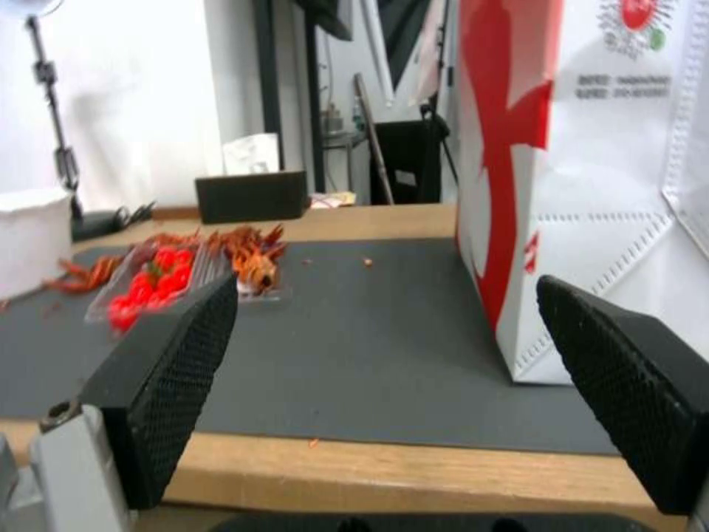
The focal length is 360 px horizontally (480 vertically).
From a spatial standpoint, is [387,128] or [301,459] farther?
[387,128]

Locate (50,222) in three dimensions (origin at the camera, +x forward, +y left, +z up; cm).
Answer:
(52.0, 44.5, 4.7)

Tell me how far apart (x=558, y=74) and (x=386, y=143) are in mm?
2555

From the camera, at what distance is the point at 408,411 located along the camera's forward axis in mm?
252

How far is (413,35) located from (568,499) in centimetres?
133.2

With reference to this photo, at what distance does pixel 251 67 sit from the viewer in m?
1.033

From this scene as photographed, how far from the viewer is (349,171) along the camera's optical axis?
1928 millimetres

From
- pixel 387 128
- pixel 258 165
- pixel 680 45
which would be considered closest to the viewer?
pixel 680 45

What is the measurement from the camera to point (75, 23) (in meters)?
0.843

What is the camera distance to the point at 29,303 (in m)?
0.471

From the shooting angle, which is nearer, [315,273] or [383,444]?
[383,444]

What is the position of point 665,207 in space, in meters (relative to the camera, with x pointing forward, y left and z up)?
(0.223, -0.194, 0.027)

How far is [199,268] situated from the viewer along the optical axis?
18.85 inches

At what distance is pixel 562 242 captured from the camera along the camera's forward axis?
0.772 feet

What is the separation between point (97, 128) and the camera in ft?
2.939

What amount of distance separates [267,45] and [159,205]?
41.5 cm

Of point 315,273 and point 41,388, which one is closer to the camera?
point 41,388

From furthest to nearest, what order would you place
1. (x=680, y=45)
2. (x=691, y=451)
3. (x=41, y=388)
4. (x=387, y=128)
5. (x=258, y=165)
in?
(x=387, y=128) → (x=258, y=165) → (x=41, y=388) → (x=680, y=45) → (x=691, y=451)

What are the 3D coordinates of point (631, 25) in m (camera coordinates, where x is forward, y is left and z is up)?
(0.204, -0.158, 0.103)

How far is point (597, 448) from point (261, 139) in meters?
0.736

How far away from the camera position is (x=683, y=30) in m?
0.203

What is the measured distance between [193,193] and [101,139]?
273 millimetres

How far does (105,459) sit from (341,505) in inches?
6.31
